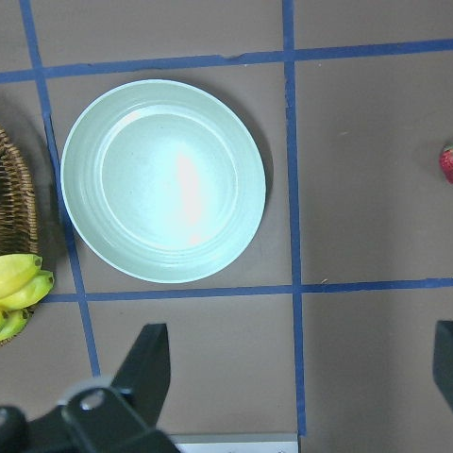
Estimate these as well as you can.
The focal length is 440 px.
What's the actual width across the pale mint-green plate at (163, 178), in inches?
7.7 in.
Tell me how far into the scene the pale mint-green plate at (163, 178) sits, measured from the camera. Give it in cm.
43.8 cm.
